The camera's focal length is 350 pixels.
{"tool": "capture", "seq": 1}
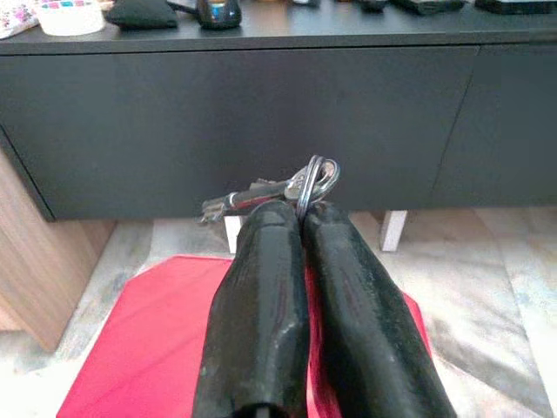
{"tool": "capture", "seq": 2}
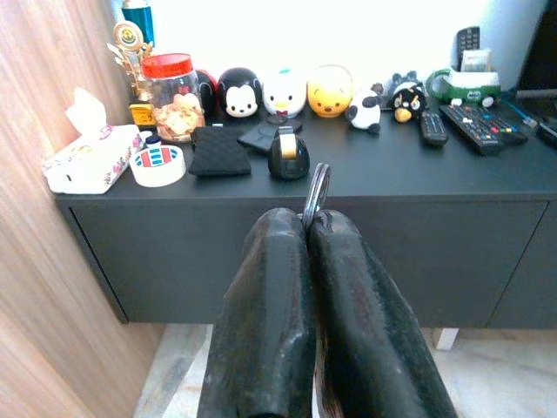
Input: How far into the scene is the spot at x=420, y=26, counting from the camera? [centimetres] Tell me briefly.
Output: Depth: 79.1 centimeters.
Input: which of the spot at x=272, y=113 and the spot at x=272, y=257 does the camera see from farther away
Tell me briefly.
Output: It's the spot at x=272, y=113.
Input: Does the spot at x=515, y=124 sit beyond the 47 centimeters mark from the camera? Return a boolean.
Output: true
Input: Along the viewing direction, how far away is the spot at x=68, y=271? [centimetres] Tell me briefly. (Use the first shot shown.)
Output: Its depth is about 78.5 centimeters.
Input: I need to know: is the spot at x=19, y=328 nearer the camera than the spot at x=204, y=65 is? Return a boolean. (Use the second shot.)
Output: true
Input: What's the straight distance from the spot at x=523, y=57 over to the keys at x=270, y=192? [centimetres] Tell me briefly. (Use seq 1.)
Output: Estimated: 61.5 centimeters.
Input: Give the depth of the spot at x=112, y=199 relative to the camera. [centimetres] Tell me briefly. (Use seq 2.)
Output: The spot at x=112, y=199 sits about 58.1 centimeters away.
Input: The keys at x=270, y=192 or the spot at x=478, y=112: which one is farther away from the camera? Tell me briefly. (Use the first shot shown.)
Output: I'd go with the spot at x=478, y=112.
